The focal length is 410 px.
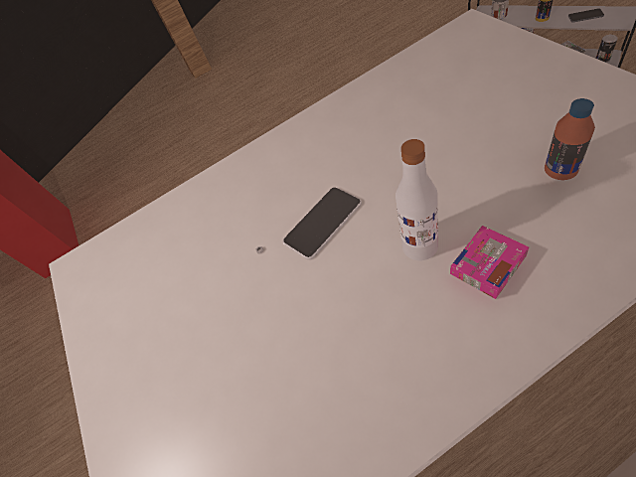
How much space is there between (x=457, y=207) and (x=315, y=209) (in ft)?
0.862

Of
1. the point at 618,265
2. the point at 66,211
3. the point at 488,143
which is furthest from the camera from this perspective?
the point at 66,211

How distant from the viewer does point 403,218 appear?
2.023 ft

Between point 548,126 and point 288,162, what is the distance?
0.522 metres

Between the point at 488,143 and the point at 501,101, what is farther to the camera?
the point at 501,101

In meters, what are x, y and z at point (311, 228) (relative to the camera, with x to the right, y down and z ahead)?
(-0.012, -0.020, 0.781)

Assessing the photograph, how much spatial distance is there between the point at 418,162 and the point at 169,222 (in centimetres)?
58.2

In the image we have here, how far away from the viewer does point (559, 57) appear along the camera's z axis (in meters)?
0.895

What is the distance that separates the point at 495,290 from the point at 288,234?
0.373 meters

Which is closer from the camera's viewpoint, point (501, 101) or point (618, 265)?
point (618, 265)

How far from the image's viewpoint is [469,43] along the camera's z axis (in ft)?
3.273

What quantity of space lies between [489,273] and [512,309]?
0.061 meters

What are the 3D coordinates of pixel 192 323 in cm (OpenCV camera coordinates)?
(-22.3, 15.1, 73.4)

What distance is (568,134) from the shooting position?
64.6cm

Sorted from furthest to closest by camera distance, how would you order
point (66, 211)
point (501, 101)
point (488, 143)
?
point (66, 211), point (501, 101), point (488, 143)

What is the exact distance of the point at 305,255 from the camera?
0.748 metres

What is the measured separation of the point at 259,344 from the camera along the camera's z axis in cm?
68.0

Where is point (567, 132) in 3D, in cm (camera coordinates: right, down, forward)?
(39.0, -16.5, 64.6)

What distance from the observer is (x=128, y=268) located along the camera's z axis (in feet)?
2.774

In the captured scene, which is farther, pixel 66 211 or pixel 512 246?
pixel 66 211

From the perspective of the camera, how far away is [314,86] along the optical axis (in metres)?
2.646

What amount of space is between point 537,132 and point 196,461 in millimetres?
818

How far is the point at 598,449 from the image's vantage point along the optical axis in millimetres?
1253
